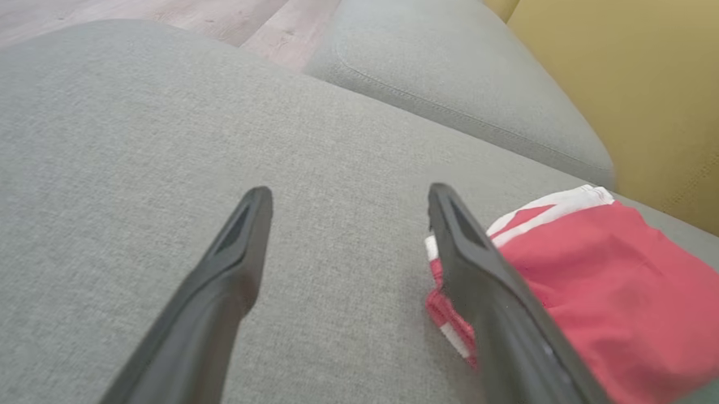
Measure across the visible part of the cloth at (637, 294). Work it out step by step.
Real size ≈ 15.9 cm
Edge pixels: (560, 192), (705, 384)
Size in pixels = √((705 − 560)² + (384 − 192)²) = 241 px
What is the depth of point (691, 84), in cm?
64.0
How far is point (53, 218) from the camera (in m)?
0.20
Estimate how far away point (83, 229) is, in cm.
19.8
